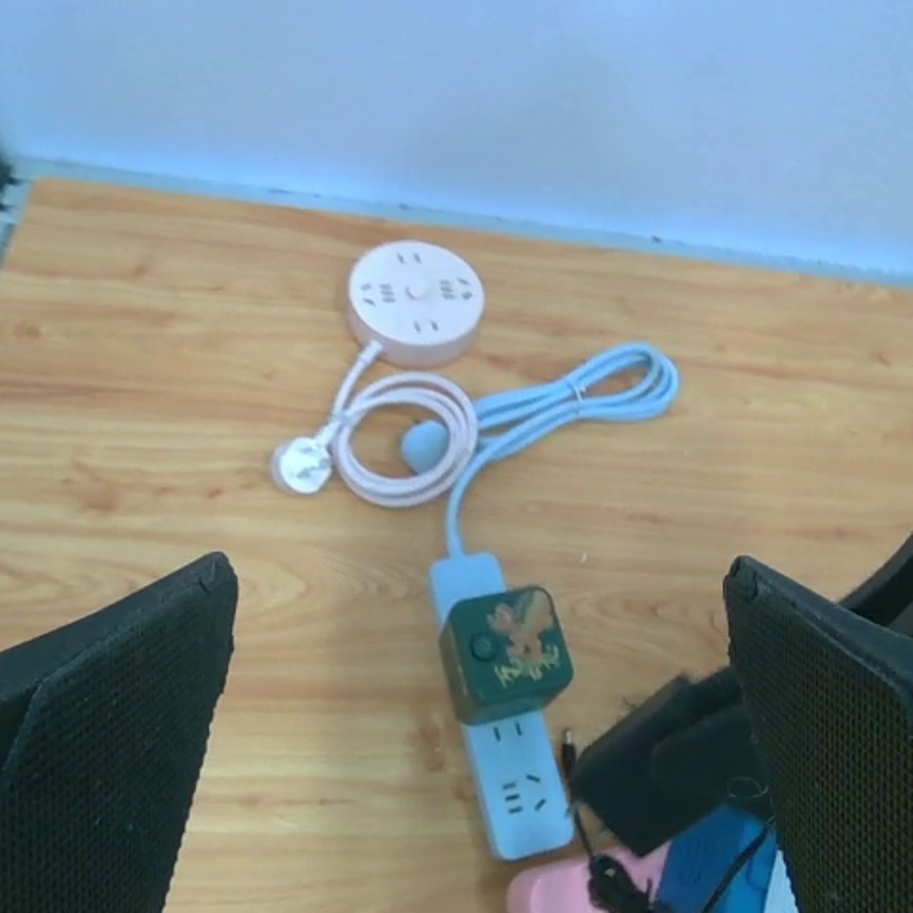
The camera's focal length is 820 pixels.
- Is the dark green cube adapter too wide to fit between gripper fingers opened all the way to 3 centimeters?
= Yes.
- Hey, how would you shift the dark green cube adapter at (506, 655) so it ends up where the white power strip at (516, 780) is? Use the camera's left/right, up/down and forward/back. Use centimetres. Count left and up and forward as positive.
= [-0.6, -7.6, 2.8]
